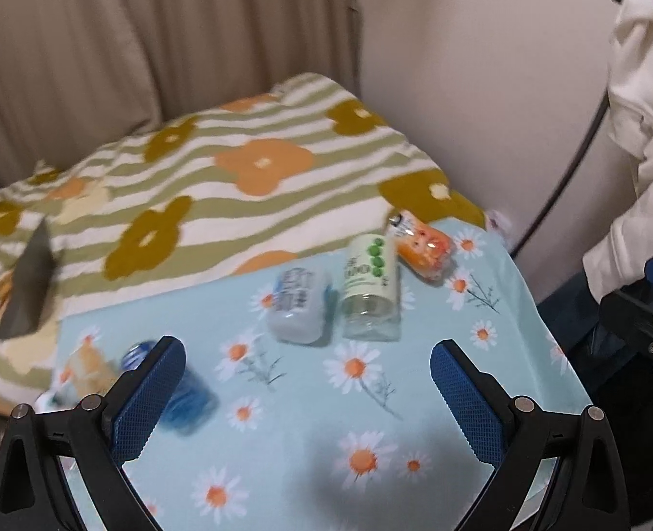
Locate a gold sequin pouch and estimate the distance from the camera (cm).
No gold sequin pouch in view.
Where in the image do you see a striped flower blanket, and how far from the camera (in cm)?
(214, 177), 76.5 cm
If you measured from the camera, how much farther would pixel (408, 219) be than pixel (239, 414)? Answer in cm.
8.3 cm.
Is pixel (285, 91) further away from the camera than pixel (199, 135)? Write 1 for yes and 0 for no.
1
